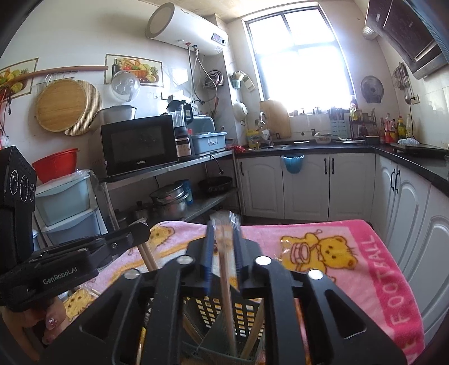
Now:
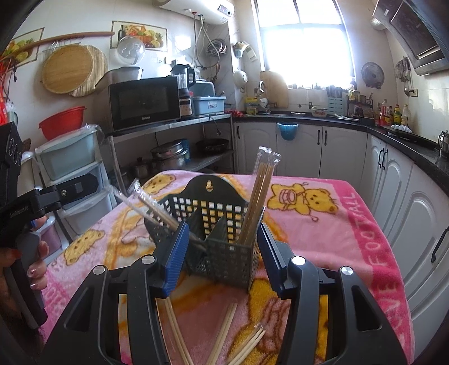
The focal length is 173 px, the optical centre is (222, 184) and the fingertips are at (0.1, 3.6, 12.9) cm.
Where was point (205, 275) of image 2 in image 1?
[202, 361]
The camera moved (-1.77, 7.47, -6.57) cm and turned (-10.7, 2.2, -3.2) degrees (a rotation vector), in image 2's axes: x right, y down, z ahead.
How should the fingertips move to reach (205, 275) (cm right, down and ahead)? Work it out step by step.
Same point in image 1: (202, 361)
Lens distortion: too large to triangulate
Depth ~ 26.1 cm
Right of the camera ~ -2.9 cm
Down from the camera ~ 15.3 cm
Offset = (right, down, depth) - fingertips = (-2.9, 15.3, 26.1) - (0.1, 3.6, 12.9) = (-3.0, 11.7, 13.2) cm
Would closing now pinch that exact spot? no
